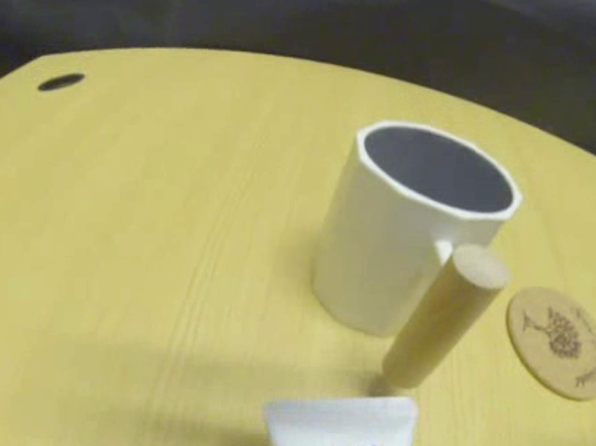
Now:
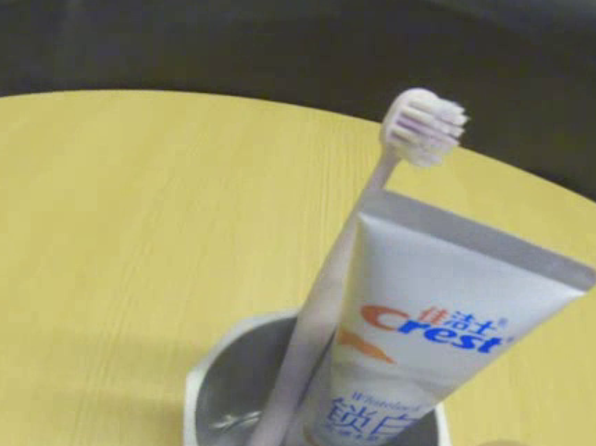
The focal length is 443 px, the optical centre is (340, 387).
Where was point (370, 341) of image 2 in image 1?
moved
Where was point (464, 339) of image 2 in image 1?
moved
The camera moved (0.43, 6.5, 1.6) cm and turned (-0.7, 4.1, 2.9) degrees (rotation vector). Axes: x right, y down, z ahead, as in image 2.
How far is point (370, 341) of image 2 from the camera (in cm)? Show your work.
Same point in image 1: it moved, so can't triangulate
Depth ≈ 10.1 cm
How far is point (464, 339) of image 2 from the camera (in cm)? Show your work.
Same point in image 1: it moved, so can't triangulate
Depth ≈ 9.5 cm
